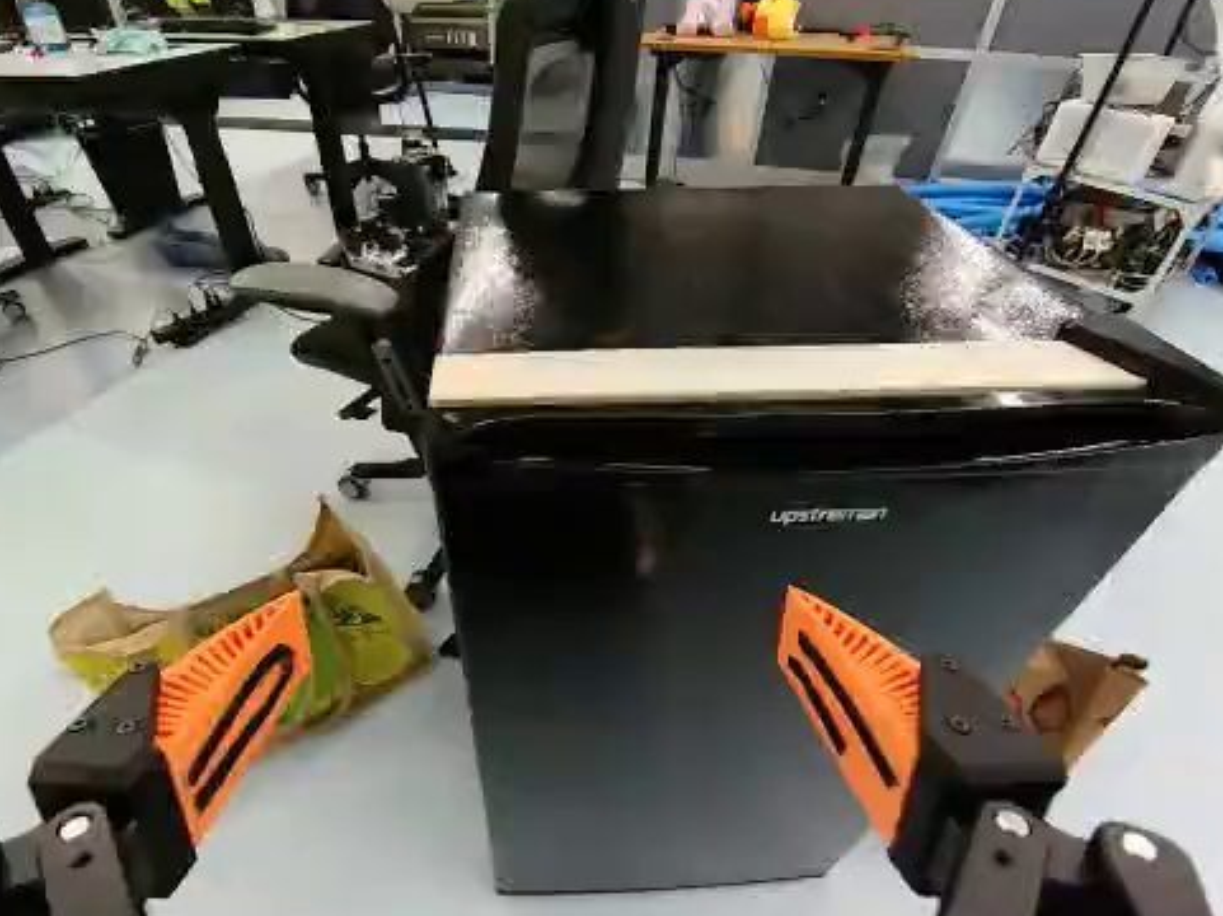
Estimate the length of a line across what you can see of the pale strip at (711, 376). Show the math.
Real size: about 40.6 cm
Edge pixels: (433, 383), (1114, 366)
Size in pixels = sqrt((1114 - 433)^2 + (383 - 366)^2) = 681 px
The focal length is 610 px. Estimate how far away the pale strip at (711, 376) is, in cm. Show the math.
Depth = focal length * real size / size in pixels = 610 * 40.6 / 681 = 36.4 cm
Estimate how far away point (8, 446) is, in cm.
162.8
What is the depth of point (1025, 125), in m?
2.525
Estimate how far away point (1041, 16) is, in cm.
221.5
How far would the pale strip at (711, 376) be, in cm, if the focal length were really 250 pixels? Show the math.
Depth = focal length * real size / size in pixels = 250 * 40.6 / 681 = 14.9 cm
